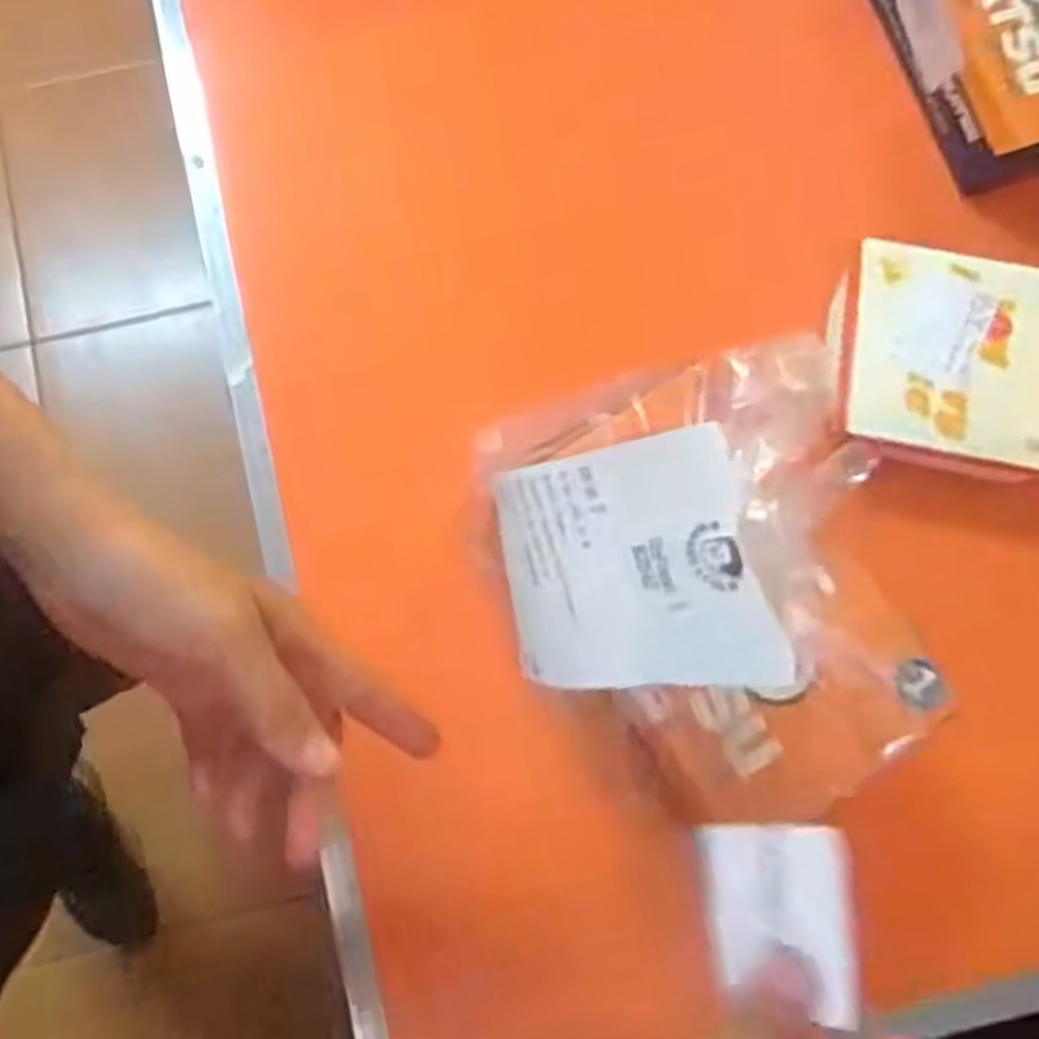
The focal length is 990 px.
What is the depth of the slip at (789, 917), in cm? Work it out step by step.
Opposite edges: (825, 825), (826, 1030)
True span ≈ 6.4 cm
Span in pixels = √((826 - 825)² + (1030 - 825)²) = 205 px
Distance = focal length · true span / span in pixels = 990 · 6.4 / 205 = 30.9 cm
